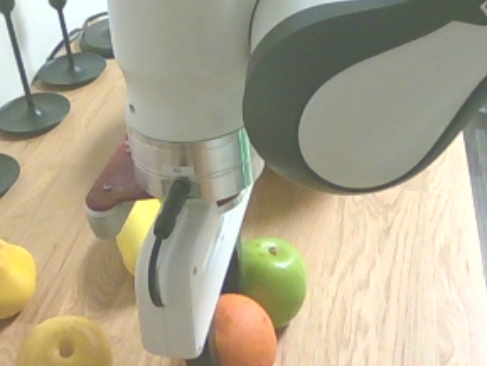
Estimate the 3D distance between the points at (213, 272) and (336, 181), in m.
0.155
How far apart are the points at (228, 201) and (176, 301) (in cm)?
7.8
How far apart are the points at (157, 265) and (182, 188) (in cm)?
5.6
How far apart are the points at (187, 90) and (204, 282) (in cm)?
12.1
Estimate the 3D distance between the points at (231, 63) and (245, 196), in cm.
16.9
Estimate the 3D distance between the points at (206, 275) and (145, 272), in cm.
4.6
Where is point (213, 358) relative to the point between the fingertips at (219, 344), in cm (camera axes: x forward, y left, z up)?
-5.9, 0.4, 1.4
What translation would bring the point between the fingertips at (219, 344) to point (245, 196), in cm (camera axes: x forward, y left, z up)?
-1.7, -2.0, 12.1
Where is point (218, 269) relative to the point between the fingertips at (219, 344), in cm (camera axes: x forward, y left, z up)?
-9.4, 0.0, 8.6
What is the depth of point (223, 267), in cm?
45.3
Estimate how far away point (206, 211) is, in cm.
41.3
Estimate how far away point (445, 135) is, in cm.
30.1
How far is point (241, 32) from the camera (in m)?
0.379
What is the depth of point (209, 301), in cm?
42.0
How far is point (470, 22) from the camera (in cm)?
28.2
